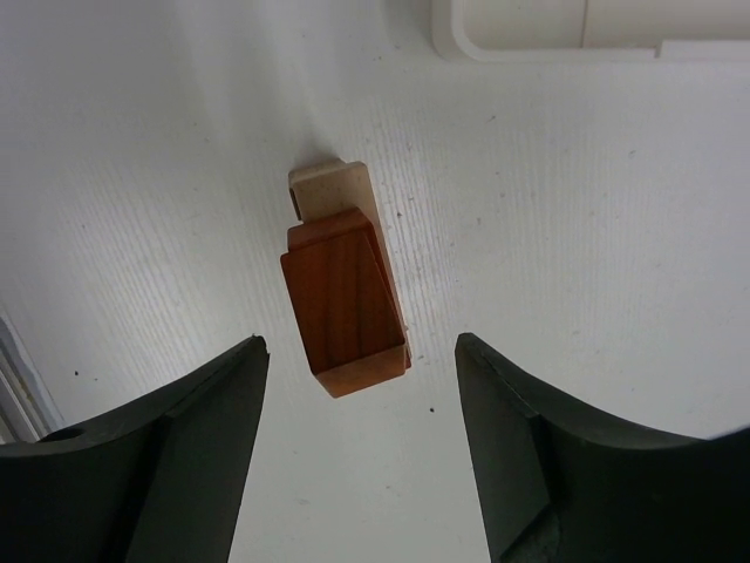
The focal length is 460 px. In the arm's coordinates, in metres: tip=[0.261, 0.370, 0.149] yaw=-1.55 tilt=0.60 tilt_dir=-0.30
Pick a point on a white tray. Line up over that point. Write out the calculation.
White tray: at (481, 29)
Where the gripper would land: (353, 327)
Gap right in the image: about 0.085 m
Gap up in the image: about 0.115 m
Image right, in the arm's axes = (cos(yaw), sin(yaw)) = (cos(-1.55), sin(-1.55)) = (0.021, -1.000)
Image up, in the arm's axes = (-sin(yaw), cos(yaw)) = (1.000, 0.021)
Move = gap right * image right + gap up * image up = 0.085 * (0.021, -1.000) + 0.115 * (1.000, 0.021) = (0.117, -0.083) m
Target = tip + move = (0.261, 0.370) + (0.117, -0.083) = (0.378, 0.287) m
Distance to move = sqrt(0.117^2 + (-0.083)^2) = 0.143 m
Already lined up (within 0.02 m)? 0.143 >= 0.02, so no
